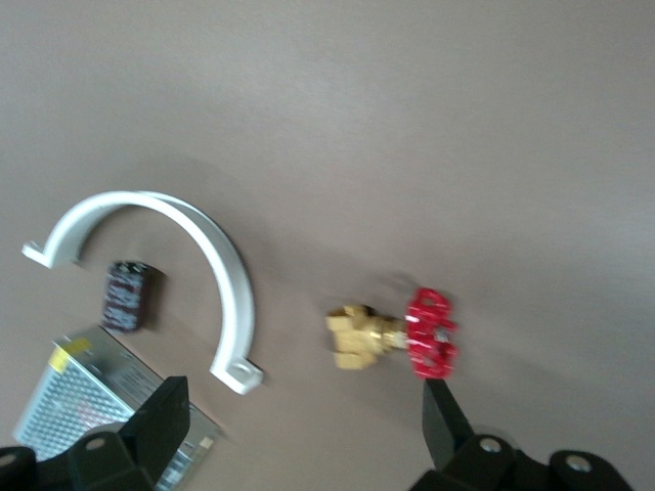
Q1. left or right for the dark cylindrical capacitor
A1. Left

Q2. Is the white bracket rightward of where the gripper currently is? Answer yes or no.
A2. No

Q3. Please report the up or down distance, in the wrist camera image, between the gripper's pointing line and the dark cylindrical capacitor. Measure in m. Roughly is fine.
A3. 0.03 m up

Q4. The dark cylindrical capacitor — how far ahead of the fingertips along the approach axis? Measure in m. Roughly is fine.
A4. 0.11 m

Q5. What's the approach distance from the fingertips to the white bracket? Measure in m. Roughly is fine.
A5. 0.10 m

